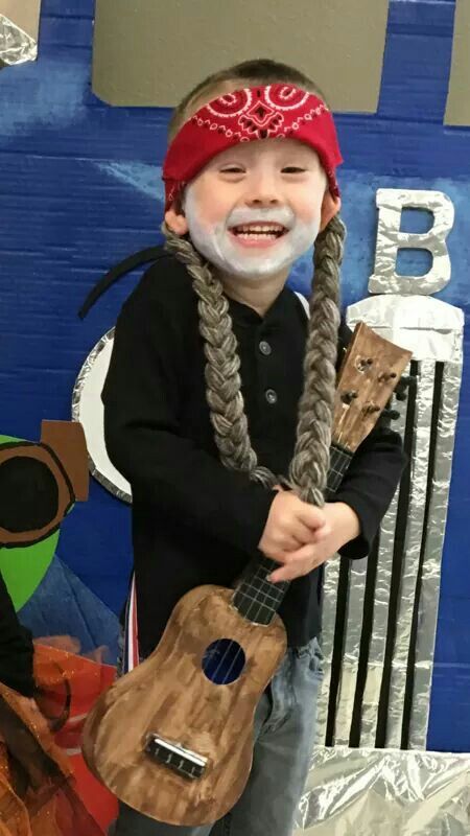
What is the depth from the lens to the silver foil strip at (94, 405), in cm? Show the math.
Opposite edges: (109, 330), (129, 504)
True span parallel to the image plane ≈ 31.3 cm
Span in the image = √((129 - 109)² + (504 - 330)²) = 175 px
Focal length ≈ 760 px
Depth = focal length × true span / span in the image = 760 × 31.3 / 175 = 135.9 cm
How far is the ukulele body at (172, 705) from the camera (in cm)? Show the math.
Opposite edges: (236, 592), (121, 802)
True span parallel to the image plane ≈ 26.6 cm
Span in the image = √((236 - 121)² + (802 - 592)²) = 239 px
Depth = focal length × true span / span in the image = 760 × 26.6 / 239 = 84.6 cm
